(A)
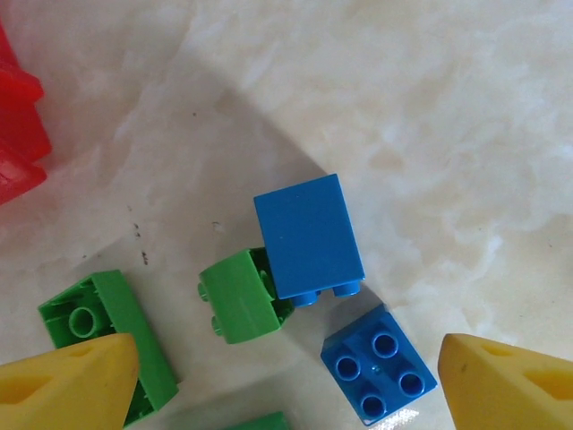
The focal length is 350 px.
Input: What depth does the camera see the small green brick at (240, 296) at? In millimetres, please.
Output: 130 millimeters
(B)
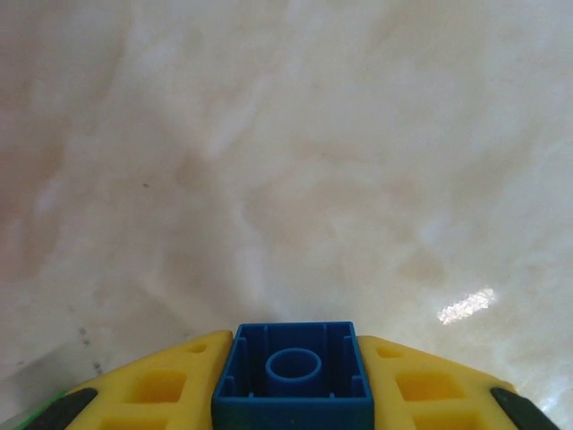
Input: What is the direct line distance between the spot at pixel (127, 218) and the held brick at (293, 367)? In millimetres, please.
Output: 74 millimeters
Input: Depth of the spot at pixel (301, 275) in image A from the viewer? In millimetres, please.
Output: 124 millimeters
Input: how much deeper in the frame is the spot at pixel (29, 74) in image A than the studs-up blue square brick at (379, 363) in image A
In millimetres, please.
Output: 45 millimeters
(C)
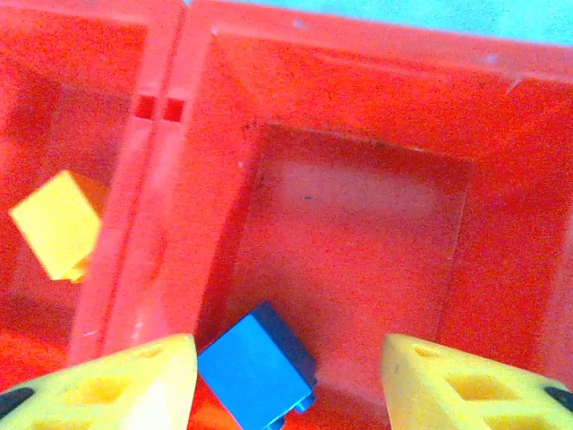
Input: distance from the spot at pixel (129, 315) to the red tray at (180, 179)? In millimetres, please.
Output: 41 millimeters
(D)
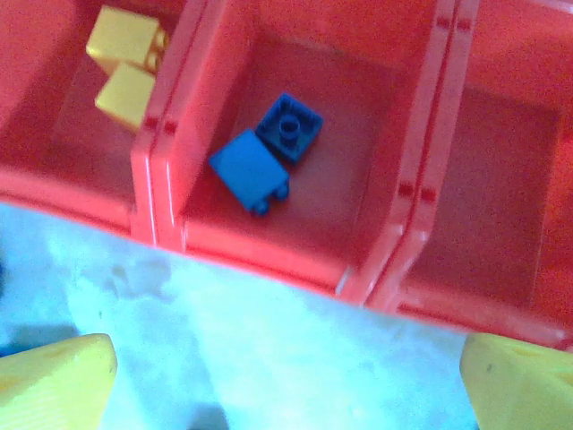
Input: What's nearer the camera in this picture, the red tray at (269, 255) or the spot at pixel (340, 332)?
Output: the red tray at (269, 255)
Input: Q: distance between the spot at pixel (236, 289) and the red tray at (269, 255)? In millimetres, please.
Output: 51 millimeters
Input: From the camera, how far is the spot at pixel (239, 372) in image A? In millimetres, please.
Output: 159 millimeters
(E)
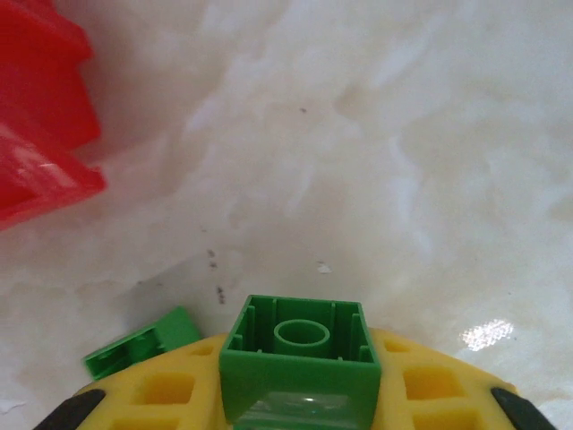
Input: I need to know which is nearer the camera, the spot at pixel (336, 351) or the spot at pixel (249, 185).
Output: the spot at pixel (336, 351)
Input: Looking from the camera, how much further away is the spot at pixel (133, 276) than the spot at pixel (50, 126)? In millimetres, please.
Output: 22 millimeters
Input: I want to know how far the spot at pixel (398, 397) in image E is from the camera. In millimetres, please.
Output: 61 millimeters
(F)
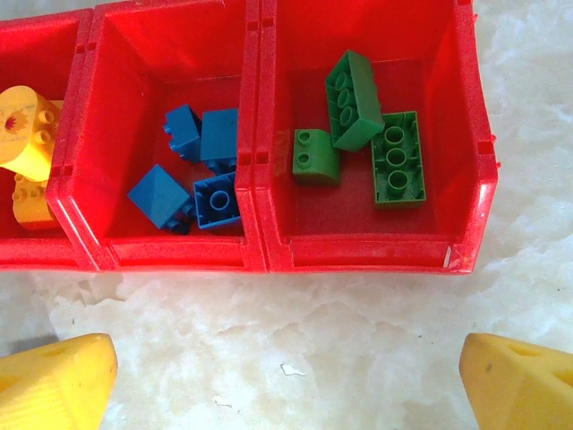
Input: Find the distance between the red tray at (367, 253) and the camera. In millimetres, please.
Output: 207 millimeters
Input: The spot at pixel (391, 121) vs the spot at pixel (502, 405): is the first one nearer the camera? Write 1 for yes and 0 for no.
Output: 0
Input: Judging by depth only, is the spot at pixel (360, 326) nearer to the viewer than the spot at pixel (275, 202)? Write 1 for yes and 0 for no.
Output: 0
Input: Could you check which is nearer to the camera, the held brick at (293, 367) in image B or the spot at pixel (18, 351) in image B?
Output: the held brick at (293, 367) in image B
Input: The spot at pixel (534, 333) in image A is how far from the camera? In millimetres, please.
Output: 139 millimeters
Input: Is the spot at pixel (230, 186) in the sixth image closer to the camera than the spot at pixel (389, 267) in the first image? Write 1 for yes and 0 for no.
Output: 0
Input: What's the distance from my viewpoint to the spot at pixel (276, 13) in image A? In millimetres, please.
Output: 164 millimeters
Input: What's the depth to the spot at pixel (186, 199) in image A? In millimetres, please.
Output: 168 millimeters
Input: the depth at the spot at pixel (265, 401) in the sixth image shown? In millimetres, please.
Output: 234 millimeters
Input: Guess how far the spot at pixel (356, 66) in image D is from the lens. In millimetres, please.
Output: 248 millimeters
